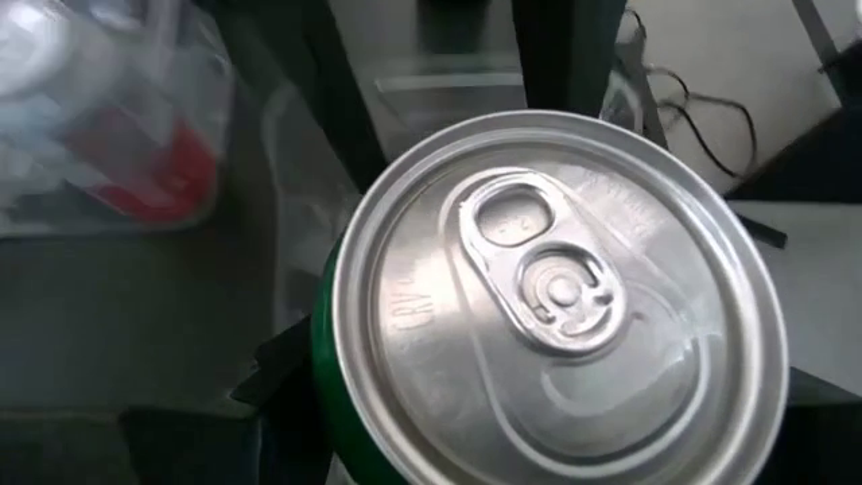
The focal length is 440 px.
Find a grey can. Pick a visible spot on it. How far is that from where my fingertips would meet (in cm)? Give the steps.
Where the fingertips would meet: pixel (478, 319), depth ≈ 10.9 cm
Grey can: pixel (558, 325), depth ≈ 5.6 cm
Forward = object depth − fingertip depth = 5.6 − 10.9 = -5.3 cm
Right of the fingertips ≈ 0.5 cm
Down from the fingertips ≈ -0.8 cm
Distance = √(forward² + right² + down²) = √((-5.3)² + 0.5² + (-0.8)²) = 5.4 cm
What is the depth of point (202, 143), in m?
0.263
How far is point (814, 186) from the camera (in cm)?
108.0
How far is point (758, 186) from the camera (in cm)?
109.2
